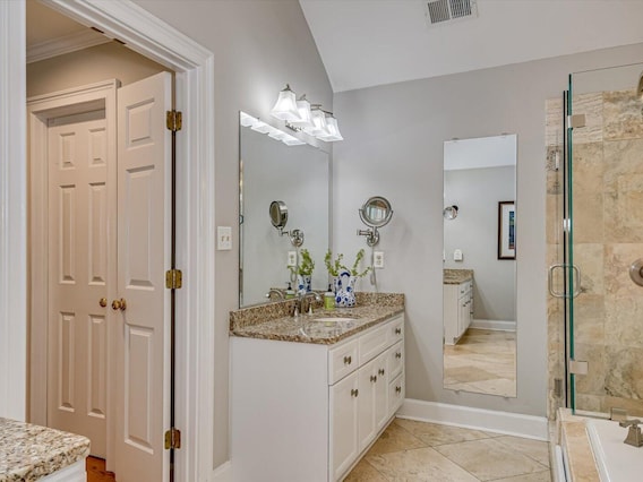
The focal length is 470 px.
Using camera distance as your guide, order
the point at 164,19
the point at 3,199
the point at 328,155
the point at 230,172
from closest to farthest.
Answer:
the point at 3,199, the point at 164,19, the point at 230,172, the point at 328,155

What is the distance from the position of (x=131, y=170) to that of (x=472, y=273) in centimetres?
229

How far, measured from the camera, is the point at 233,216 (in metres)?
2.44

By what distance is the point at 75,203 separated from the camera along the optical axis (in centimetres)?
288

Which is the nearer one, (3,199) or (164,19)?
(3,199)

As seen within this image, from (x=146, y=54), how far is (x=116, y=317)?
1.35 meters

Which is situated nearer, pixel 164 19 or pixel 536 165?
pixel 164 19

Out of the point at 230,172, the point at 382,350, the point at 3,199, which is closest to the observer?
the point at 3,199

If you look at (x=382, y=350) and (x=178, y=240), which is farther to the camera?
(x=382, y=350)

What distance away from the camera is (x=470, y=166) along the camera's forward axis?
10.9 ft

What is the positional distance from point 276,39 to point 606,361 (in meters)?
2.65

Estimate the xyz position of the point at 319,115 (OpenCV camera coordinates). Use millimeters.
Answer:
(-13, -826, 3126)

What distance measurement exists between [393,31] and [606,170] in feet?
5.24

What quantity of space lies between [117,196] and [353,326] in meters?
1.46

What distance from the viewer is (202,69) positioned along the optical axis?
7.23 ft

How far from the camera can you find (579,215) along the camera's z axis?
2.70 m

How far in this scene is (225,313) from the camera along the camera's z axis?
2.37 m

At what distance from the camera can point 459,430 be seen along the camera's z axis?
10.6 feet

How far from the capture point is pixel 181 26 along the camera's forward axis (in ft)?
6.89

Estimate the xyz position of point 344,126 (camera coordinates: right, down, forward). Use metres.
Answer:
(0.18, -0.89, 3.68)

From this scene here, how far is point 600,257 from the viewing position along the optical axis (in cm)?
268

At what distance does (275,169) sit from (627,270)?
2073 mm

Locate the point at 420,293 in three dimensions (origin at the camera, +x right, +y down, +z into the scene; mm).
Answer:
(710, 378, 3430)
